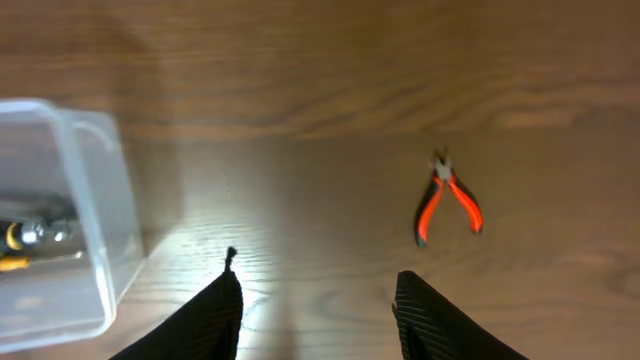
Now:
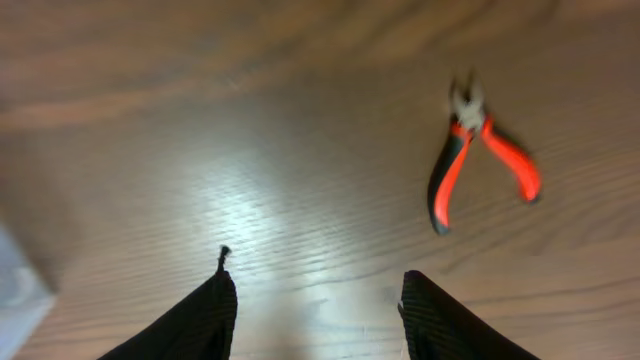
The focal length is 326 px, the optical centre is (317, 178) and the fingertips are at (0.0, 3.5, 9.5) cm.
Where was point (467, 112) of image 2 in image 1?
[442, 169]
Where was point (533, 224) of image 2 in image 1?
[478, 250]
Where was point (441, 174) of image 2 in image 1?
[425, 206]
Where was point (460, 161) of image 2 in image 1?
[437, 199]
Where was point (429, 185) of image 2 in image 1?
[416, 212]
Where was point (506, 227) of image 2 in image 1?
[461, 250]
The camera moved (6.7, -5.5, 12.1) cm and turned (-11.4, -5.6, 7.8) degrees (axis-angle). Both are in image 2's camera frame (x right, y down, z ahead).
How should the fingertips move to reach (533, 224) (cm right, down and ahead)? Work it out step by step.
In image 1: (478, 250)
Lens distortion: small
With the camera's turn undone = (478, 250) rotated by (11.4, 5.6, -7.8) degrees = (521, 161)
Parallax in y = 161 - 224 = -63 px
Pixels from centre = 161 - 178 = -17 px
Depth = (focal length · move down - pixels from centre · move ahead) / parallax = (326 · (-5.5) - (-17) · 12.1) / (-63) = (-1793 - (-205.7)) / (-63) = -1587.3 / (-63) = 25.2 cm
Right of the camera ≈ 17.0 cm
Down from the camera ≈ 3.6 cm
Offset = (right, down, depth) - fingertips = (17.0, 3.6, 25.2) - (0.0, 3.5, 9.5) = (17.0, 0.1, 15.7) cm
Between the fingers? no
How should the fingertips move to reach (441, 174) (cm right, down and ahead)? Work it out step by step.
In image 1: (425, 206)
Lens distortion: small
With the camera's turn undone = (425, 206) rotated by (11.4, 5.6, -7.8) degrees = (461, 123)
Parallax in y = 123 - 174 = -51 px
Pixels from centre = 123 - 178 = -55 px
Depth = (focal length · move down - pixels from centre · move ahead) / parallax = (326 · (-5.5) - (-55) · 12.1) / (-51) = (-1793 - (-665.5)) / (-51) = -1127.5 / (-51) = 22.1 cm
Right of the camera = (x - centre x) · depth / focal length = (441 - 317) · 22.1 / 326 = 8.4 cm
Down from the camera = (y - centre y) · depth / focal length = (174 - 178) · 22.1 / 326 = -0.3 cm
Offset = (right, down, depth) - fingertips = (8.4, -0.3, 22.1) - (0.0, 3.5, 9.5) = (8.4, -3.8, 12.6) cm
Between the fingers? no
